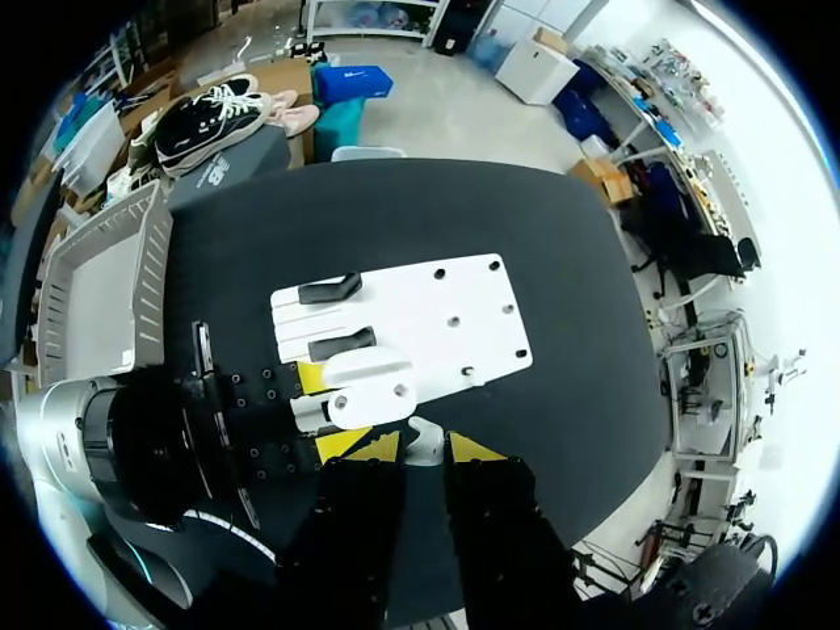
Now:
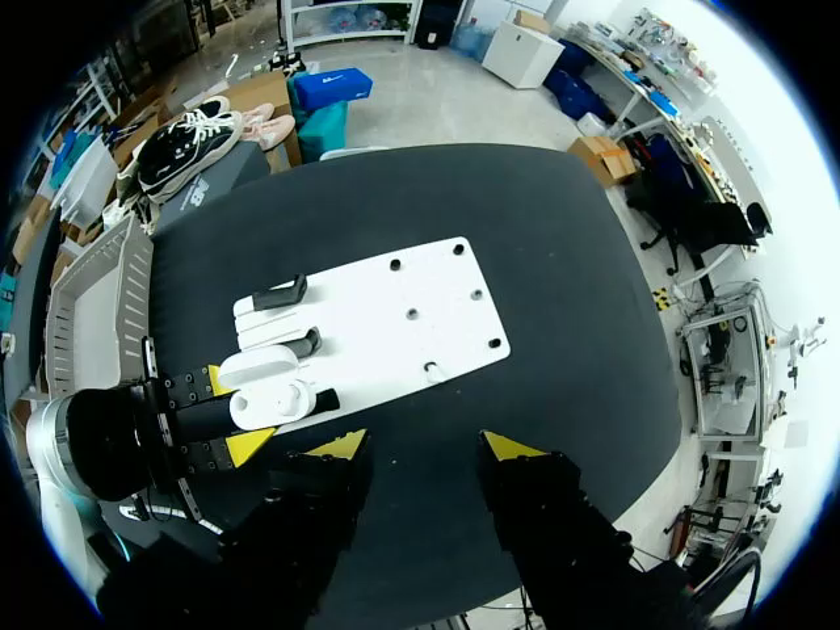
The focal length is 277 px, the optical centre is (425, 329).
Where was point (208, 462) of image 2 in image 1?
[286, 465]
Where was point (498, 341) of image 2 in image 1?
[524, 352]
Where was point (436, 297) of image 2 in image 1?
[474, 307]
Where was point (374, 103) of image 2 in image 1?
[389, 103]
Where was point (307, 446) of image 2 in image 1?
hidden
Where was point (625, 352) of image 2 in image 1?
[622, 368]
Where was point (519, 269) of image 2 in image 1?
[542, 288]
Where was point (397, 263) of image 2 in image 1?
[441, 272]
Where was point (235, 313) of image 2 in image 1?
[272, 303]
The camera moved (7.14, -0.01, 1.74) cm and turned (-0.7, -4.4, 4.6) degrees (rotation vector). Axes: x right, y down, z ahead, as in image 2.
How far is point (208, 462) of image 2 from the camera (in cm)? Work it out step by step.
Same point in image 1: (286, 465)
Lens distortion: too large to triangulate
Estimated depth ≈ 11.6 cm
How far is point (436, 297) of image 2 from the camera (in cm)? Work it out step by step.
Same point in image 1: (474, 307)
Lens distortion: small
Without the rotation = (474, 307) rotated by (0.7, 4.4, -4.6) degrees = (494, 298)
Parallax in x = 494 - 436 = 58 px
Pixels from centre = 494 - 425 = 69 px
Depth = (focal length · move right - pixels from centre · move ahead) / parallax = (277 · 7.14 - 69 · 1.74) / 58 = (1977.78 - 120.06) / 58 = 1857.72 / 58 = 32.0 cm
